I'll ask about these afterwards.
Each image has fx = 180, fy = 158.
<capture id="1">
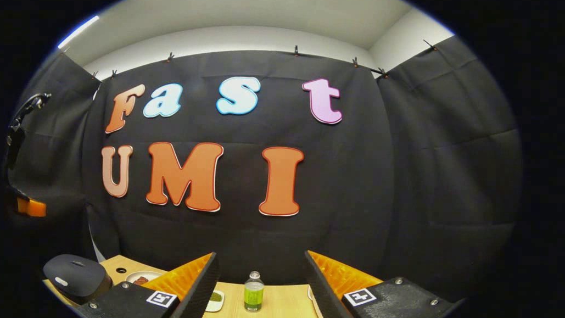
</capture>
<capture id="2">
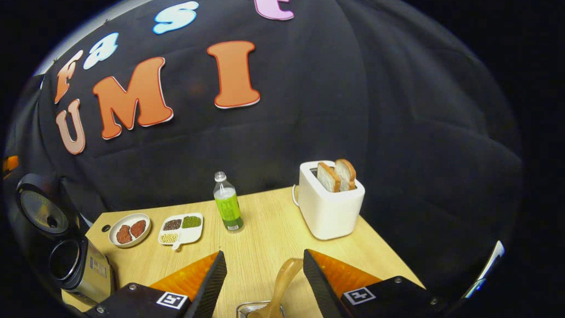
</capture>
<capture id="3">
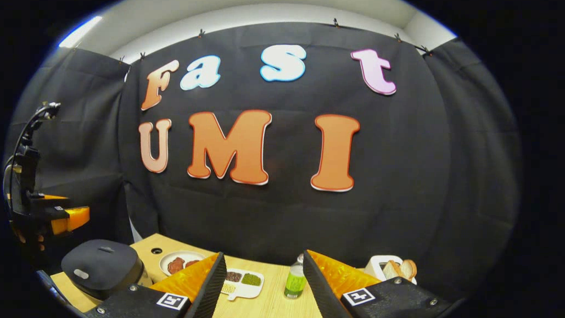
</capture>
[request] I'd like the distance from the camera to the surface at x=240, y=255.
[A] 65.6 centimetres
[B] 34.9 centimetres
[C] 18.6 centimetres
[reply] A
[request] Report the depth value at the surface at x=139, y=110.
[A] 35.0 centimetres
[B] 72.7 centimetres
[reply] B
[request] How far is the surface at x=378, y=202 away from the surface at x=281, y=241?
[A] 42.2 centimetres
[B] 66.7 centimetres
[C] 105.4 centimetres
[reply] A
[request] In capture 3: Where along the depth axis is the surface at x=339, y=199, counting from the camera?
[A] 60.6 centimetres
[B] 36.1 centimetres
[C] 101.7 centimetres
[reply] A
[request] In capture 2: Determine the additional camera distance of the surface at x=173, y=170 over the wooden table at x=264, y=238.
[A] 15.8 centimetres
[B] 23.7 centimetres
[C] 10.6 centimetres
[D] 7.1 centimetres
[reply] A
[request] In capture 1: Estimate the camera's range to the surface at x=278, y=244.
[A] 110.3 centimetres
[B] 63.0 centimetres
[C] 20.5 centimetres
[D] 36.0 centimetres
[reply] B
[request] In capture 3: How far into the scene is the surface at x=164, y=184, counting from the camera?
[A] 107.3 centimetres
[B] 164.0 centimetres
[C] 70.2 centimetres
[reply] C
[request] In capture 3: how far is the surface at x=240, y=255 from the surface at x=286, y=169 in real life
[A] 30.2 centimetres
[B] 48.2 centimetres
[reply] B
